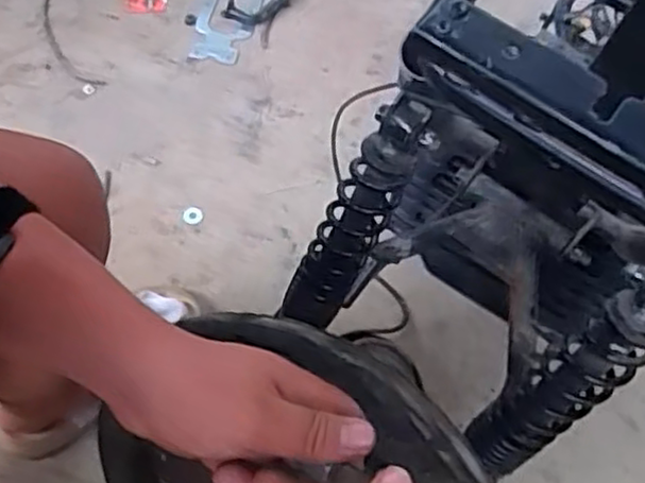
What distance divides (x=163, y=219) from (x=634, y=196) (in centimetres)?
75.2

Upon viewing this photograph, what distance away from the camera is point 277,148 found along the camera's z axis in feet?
3.67

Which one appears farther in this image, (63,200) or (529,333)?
(529,333)

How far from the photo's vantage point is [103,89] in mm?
1142

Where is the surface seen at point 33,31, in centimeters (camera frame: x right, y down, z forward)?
(-50.0, -36.3, 119.8)

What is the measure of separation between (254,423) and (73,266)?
120 mm

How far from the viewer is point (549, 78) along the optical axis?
0.40 m

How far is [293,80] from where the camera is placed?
120.0 cm

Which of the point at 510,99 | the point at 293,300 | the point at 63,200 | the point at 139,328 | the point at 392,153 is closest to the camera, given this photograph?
the point at 139,328

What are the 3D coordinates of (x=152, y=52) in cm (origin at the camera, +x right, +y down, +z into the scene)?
(-28.8, -31.8, 119.2)

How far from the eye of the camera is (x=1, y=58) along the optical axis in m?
1.16

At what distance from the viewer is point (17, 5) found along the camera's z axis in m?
1.23

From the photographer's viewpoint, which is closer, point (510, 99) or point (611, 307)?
point (510, 99)

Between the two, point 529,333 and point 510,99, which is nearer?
point 510,99

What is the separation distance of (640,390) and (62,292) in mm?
813

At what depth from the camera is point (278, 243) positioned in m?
1.04

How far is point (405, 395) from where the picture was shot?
561 millimetres

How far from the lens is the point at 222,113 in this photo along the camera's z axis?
1.15 m

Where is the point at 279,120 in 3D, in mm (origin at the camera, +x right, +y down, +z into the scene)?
(-72, -192, 1154)

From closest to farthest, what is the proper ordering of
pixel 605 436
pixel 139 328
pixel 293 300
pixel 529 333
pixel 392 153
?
1. pixel 139 328
2. pixel 392 153
3. pixel 293 300
4. pixel 529 333
5. pixel 605 436

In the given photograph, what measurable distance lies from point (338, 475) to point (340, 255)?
25.0 centimetres

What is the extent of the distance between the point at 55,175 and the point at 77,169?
0.048 ft

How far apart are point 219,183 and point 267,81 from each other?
22.2 cm
